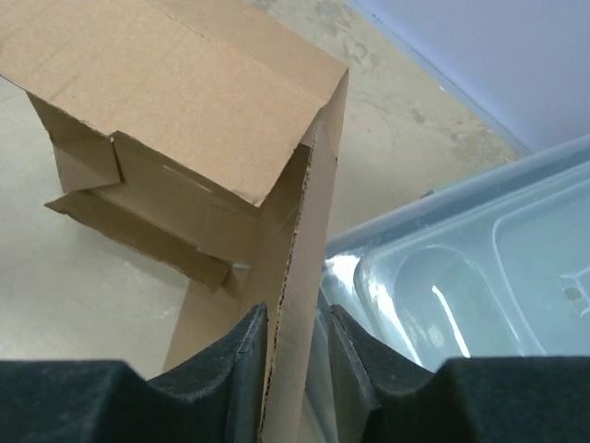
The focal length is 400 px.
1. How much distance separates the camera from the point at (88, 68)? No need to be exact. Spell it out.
Sixteen centimetres.
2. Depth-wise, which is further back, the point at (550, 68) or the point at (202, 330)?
The point at (550, 68).
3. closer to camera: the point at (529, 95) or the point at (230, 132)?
The point at (230, 132).
